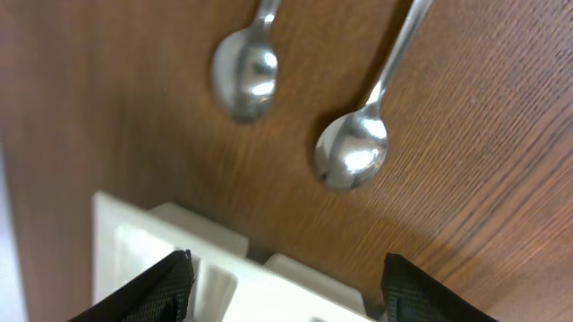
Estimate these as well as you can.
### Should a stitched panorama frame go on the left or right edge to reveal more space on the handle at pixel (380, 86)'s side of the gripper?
right

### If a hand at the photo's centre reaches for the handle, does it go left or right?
right

